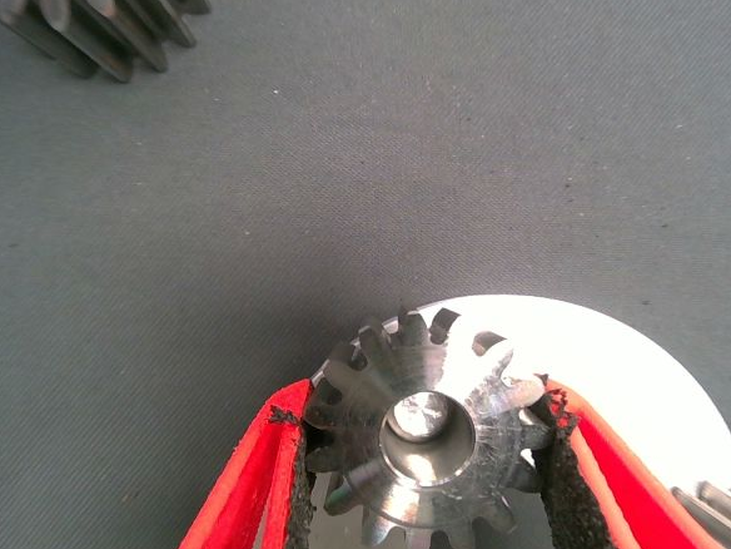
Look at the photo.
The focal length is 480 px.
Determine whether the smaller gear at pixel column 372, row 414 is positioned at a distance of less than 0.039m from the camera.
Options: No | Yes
No
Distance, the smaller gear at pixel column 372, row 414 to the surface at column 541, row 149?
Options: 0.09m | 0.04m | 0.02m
0.09m
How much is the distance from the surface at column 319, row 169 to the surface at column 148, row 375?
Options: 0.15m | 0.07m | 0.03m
0.07m
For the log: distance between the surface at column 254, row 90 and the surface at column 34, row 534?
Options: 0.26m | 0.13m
0.13m
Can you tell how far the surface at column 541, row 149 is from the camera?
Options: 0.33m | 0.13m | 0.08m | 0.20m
0.13m
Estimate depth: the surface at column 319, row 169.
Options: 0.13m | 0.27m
0.13m
